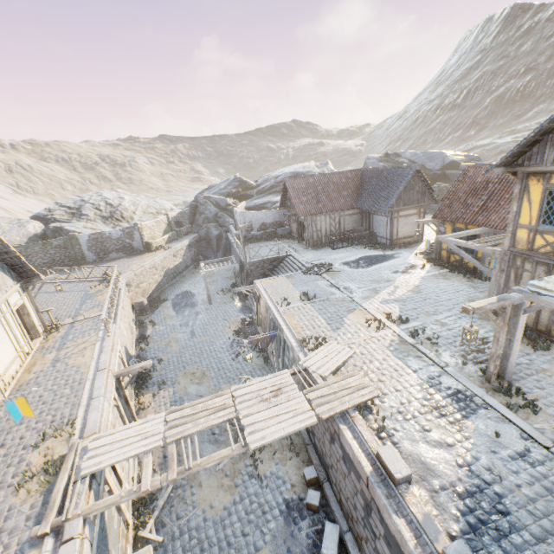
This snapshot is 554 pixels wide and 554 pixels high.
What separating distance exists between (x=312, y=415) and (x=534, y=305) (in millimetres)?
6783

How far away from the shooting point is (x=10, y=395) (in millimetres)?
10703

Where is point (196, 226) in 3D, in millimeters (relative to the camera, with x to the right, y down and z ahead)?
(-11030, -6975, 38156)

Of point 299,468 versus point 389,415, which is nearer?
point 389,415

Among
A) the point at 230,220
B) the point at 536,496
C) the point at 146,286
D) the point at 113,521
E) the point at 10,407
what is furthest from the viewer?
the point at 230,220

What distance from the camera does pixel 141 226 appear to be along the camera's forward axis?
30.1 metres

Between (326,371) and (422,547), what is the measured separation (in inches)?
192

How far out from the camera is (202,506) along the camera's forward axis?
931cm

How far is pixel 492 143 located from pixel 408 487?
67.3 m

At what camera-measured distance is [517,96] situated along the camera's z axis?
2982 inches

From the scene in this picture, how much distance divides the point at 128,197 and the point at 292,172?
2437cm

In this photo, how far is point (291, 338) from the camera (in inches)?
473

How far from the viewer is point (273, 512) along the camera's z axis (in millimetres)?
8914

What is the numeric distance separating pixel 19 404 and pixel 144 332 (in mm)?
17679

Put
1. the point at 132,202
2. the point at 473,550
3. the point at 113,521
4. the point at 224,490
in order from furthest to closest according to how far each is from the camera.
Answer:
1. the point at 132,202
2. the point at 224,490
3. the point at 113,521
4. the point at 473,550

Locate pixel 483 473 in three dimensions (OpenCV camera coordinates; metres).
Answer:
(4.70, 4.48, 6.30)

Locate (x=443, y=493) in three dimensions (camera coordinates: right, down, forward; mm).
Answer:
(3623, 4715, 6023)

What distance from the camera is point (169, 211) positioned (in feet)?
137

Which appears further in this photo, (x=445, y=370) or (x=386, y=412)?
(x=445, y=370)

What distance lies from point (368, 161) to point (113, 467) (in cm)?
4390

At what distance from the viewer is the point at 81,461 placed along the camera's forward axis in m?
7.56

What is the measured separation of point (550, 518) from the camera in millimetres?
5426

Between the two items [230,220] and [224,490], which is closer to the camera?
[224,490]
